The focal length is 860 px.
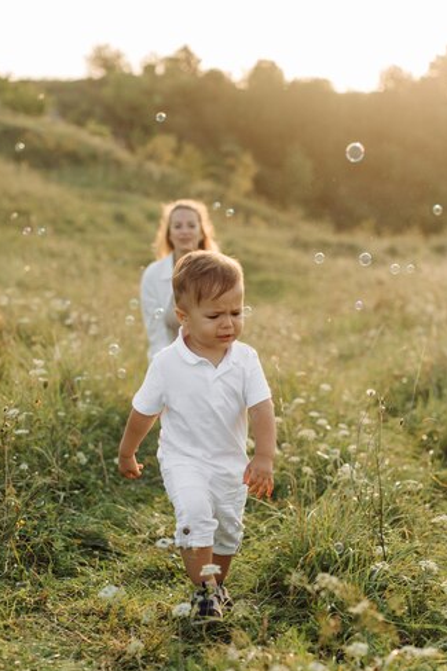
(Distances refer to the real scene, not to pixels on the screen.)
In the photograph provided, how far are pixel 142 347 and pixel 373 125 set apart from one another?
45.6 meters

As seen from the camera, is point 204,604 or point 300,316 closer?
point 204,604

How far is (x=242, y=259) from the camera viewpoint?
17765mm

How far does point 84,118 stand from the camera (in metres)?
59.8

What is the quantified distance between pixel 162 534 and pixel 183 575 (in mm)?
387

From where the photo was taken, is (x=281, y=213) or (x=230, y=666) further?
(x=281, y=213)

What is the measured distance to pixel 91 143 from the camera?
27.8 meters

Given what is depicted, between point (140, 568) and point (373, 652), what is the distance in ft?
4.20

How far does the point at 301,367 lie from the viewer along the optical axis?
22.7 feet

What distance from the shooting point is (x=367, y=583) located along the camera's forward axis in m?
3.70

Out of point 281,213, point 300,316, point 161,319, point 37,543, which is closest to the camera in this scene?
point 37,543

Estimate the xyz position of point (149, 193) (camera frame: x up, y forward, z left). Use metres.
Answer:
(4.13, 24.88, 2.15)

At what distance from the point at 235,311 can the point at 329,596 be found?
4.12 ft

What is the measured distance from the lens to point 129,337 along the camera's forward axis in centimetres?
795

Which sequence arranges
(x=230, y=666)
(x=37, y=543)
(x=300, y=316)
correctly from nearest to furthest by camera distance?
(x=230, y=666) → (x=37, y=543) → (x=300, y=316)

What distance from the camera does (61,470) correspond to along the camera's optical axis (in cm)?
467

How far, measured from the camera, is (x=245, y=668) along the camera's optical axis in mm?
2932

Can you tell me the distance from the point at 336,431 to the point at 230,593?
195 centimetres

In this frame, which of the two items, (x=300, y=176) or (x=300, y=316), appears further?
(x=300, y=176)

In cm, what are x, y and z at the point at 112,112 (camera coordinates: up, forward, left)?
(1552, 5968, 774)

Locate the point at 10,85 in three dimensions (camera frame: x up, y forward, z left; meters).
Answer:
(11.41, 39.25, 9.75)

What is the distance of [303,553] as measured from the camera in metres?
3.85

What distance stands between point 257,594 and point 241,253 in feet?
49.2
